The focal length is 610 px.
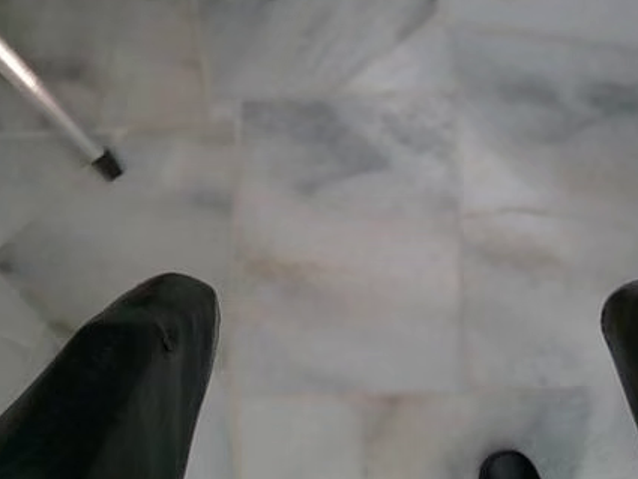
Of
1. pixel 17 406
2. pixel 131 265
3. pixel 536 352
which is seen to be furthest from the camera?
pixel 131 265

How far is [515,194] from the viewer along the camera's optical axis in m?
0.703

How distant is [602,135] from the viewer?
0.703 meters

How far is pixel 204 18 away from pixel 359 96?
0.800 feet

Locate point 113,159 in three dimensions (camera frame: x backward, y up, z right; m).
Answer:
(-0.801, 0.099, -0.257)

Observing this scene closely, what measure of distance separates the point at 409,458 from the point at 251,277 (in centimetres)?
27.6

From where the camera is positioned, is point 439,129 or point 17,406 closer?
point 17,406

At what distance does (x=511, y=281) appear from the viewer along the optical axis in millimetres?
682

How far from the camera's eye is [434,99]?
0.743 metres

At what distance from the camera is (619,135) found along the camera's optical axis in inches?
27.58

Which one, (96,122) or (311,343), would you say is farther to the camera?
(96,122)

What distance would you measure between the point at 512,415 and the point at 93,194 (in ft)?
1.899

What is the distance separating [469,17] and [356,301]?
381 mm

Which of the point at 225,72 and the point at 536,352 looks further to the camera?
the point at 225,72

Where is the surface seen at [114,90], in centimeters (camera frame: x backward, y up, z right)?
(-84.3, 19.5, -26.7)

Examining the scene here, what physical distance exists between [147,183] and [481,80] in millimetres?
432

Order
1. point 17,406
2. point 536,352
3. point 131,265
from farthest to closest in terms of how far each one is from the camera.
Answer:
point 131,265, point 536,352, point 17,406

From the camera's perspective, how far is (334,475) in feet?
2.212

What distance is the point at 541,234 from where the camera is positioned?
0.688 meters

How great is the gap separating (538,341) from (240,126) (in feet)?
1.448

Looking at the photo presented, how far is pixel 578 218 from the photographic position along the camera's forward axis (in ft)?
2.250

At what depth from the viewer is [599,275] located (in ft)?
2.194

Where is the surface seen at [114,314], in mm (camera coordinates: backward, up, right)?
(-81, -10, -26)
